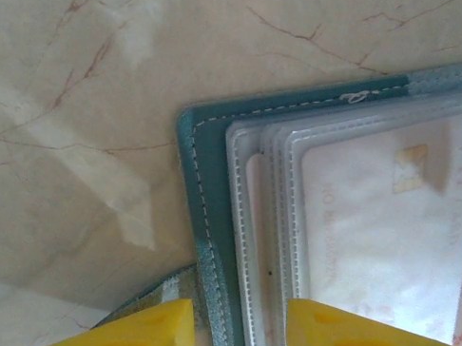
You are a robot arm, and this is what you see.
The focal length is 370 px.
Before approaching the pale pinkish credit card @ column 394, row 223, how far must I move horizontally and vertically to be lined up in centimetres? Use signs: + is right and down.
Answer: [3.9, -2.0]
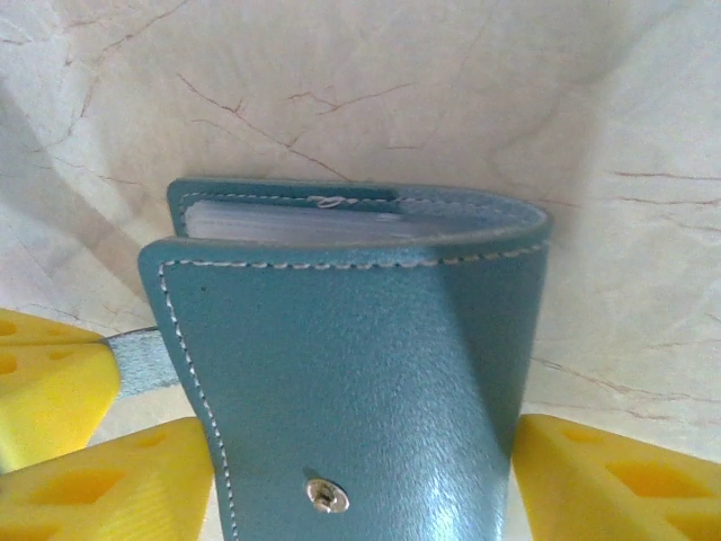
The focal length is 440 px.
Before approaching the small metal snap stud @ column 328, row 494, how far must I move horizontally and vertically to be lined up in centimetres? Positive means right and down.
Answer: [-0.7, 0.5]
